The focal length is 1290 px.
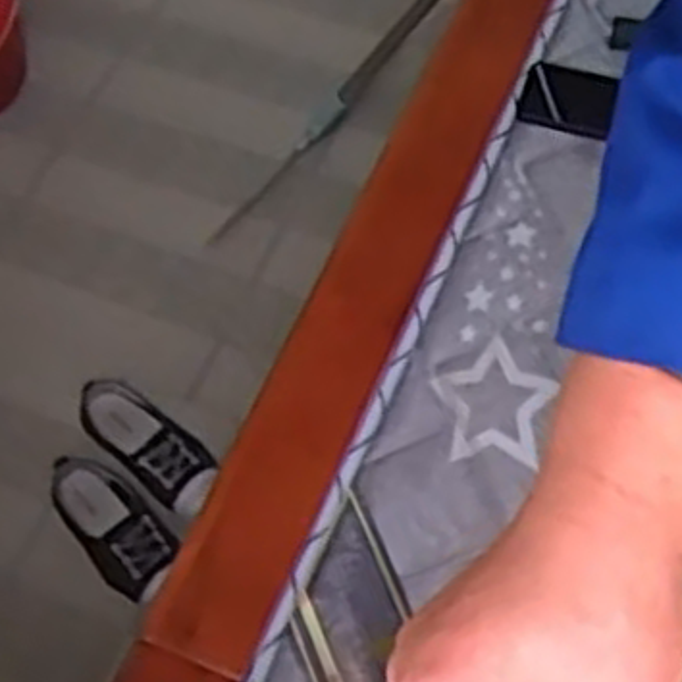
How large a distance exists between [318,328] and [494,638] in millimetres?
802

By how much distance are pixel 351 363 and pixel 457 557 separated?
18.3cm

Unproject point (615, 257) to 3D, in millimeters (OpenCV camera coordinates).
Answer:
(73, -23, 349)

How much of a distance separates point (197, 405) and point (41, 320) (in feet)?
0.787

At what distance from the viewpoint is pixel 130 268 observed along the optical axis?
1741 millimetres

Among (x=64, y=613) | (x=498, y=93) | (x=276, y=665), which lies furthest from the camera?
(x=64, y=613)

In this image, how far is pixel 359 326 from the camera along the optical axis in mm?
1134

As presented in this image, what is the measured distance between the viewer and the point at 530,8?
53.49 inches

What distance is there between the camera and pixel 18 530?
5.081 ft

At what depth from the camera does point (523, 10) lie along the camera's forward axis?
53.32 inches

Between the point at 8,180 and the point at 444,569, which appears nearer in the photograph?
the point at 444,569

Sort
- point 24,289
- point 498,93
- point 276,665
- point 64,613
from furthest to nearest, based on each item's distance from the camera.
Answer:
point 24,289, point 64,613, point 498,93, point 276,665

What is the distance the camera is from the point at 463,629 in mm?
338

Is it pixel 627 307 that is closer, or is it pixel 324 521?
pixel 627 307

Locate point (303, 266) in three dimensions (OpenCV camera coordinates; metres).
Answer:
(-0.053, -0.104, 1.805)

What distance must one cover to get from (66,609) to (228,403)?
322 millimetres

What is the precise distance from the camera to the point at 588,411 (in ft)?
1.151

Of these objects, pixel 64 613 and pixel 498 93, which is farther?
pixel 64 613

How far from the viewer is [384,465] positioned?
3.584 ft

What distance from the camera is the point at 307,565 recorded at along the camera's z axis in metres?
1.048

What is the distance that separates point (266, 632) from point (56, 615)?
0.572 m

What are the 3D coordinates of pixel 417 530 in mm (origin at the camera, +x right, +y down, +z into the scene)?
(61, 154, 1068)

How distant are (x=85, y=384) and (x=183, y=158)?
1.313 feet
